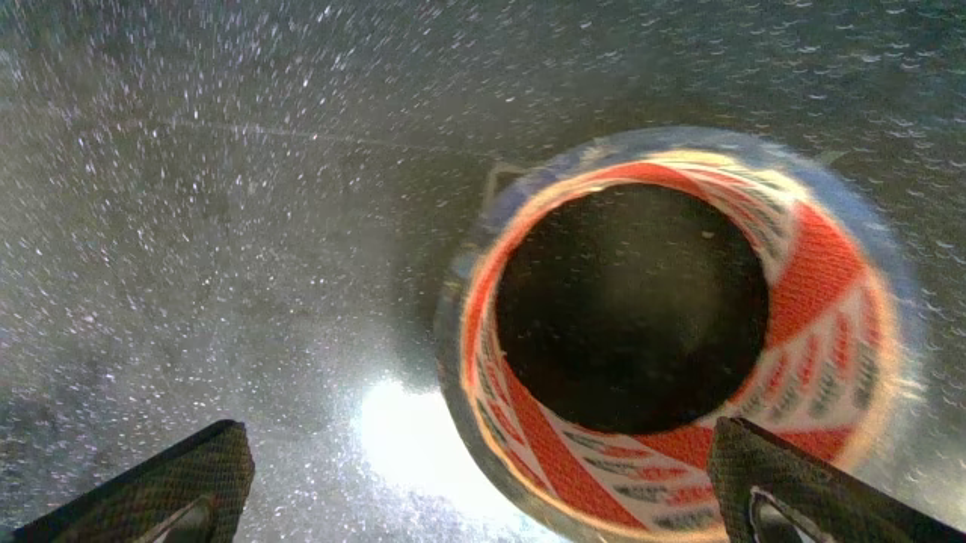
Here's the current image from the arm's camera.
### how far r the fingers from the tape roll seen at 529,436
2.6 centimetres

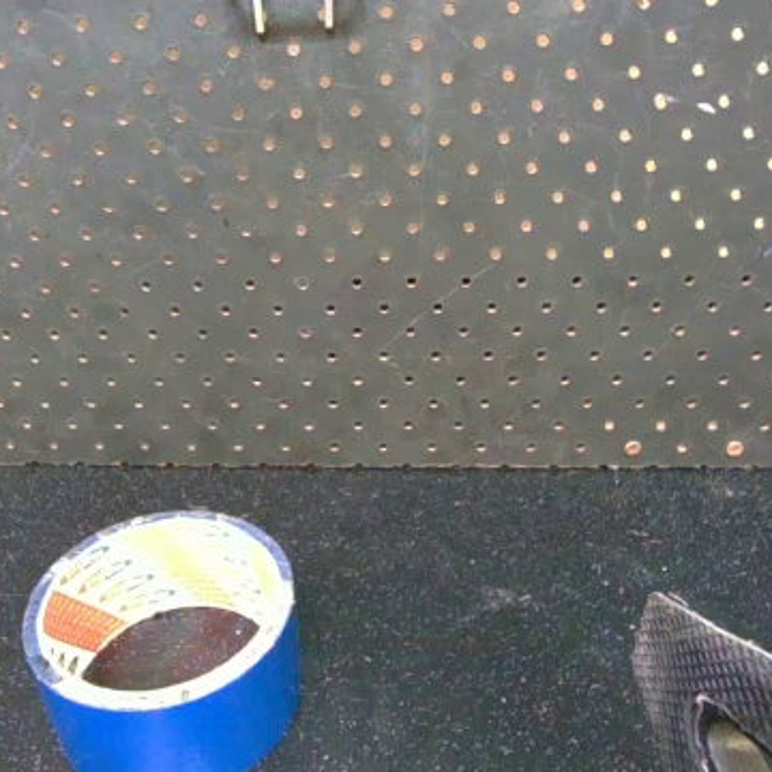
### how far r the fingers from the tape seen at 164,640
20.8 centimetres

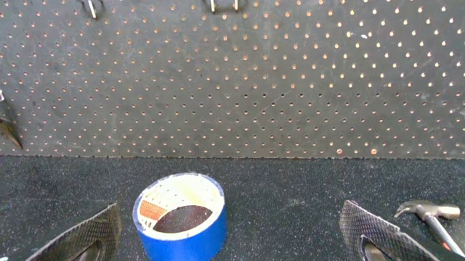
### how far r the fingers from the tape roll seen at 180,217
20.7 centimetres

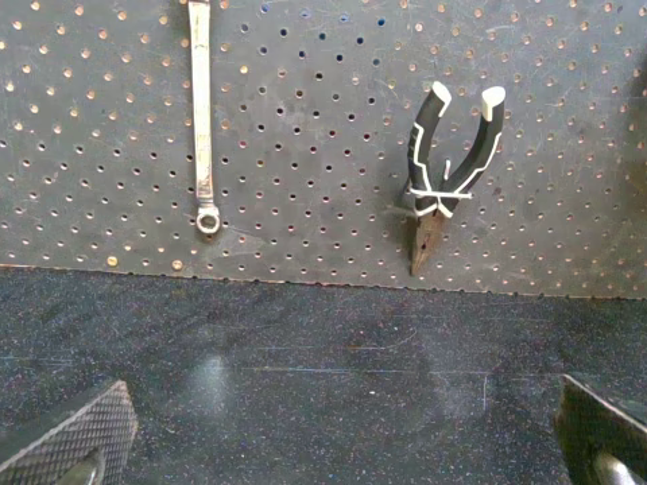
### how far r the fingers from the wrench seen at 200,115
27.2 centimetres

